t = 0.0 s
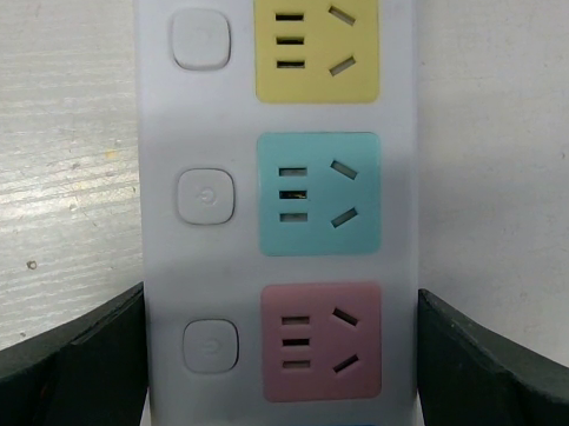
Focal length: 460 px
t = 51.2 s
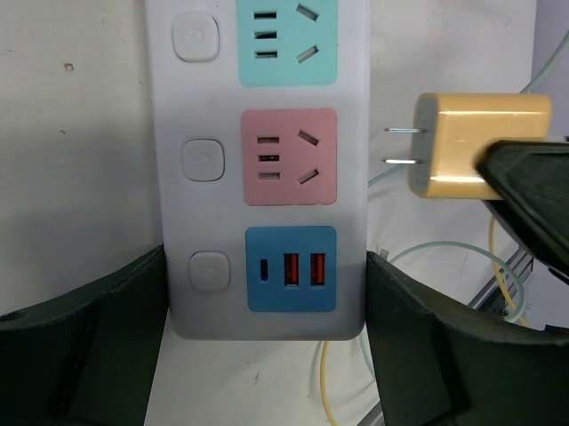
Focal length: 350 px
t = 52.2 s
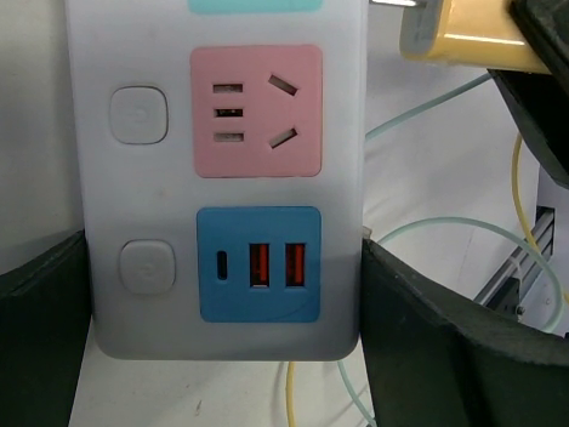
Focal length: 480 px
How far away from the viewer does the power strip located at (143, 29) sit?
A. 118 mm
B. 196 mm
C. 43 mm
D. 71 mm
A

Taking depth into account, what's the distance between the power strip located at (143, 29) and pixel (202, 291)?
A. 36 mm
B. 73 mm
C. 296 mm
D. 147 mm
B

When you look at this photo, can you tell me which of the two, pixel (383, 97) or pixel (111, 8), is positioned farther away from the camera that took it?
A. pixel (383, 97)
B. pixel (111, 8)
A

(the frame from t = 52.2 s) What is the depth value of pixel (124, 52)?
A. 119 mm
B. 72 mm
A

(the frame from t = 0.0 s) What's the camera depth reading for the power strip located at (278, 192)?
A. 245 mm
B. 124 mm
B

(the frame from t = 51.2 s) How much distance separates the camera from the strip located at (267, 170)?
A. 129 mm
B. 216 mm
A

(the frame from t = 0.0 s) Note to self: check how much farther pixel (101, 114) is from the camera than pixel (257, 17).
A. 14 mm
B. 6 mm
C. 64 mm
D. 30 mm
D

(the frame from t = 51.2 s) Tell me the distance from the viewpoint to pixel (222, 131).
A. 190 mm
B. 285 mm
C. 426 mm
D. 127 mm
D

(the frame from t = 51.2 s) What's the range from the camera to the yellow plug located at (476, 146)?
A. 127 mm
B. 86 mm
A

